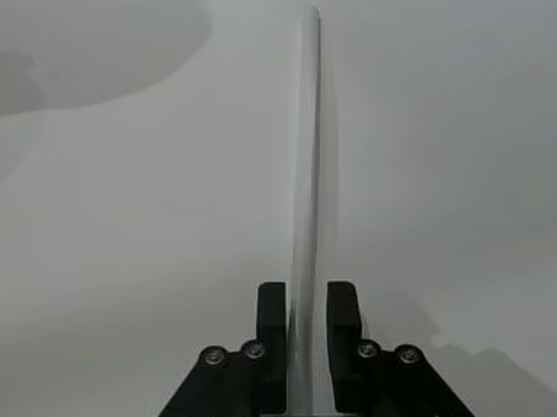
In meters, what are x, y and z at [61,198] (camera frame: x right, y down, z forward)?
(-0.080, -0.004, 0.209)

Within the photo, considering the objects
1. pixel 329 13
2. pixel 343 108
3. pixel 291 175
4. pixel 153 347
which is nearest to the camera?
pixel 153 347

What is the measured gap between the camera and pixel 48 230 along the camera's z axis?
7.88 inches

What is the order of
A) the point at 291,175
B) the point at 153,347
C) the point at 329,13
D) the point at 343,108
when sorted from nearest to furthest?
the point at 153,347
the point at 291,175
the point at 343,108
the point at 329,13

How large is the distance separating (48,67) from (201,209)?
0.110 m

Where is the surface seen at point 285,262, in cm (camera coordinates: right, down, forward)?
(0.2, 1.8, 19.3)

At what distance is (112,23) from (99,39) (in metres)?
0.013

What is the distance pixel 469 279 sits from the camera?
19.1 centimetres

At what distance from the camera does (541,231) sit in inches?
7.95

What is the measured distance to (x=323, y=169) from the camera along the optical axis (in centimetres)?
21.9

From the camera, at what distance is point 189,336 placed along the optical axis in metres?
0.177

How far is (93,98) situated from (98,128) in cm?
1.9

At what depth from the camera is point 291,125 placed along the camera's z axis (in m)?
0.232

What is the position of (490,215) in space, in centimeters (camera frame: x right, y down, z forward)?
(7.6, 0.2, 20.6)

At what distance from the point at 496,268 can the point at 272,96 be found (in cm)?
11.3

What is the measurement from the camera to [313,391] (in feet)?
0.559

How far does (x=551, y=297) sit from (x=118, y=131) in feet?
0.557

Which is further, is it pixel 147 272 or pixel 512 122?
pixel 512 122

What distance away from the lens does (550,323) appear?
181mm

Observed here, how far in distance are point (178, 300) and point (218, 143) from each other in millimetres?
70

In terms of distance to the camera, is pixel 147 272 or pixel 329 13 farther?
pixel 329 13

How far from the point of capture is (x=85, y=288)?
18.7 centimetres
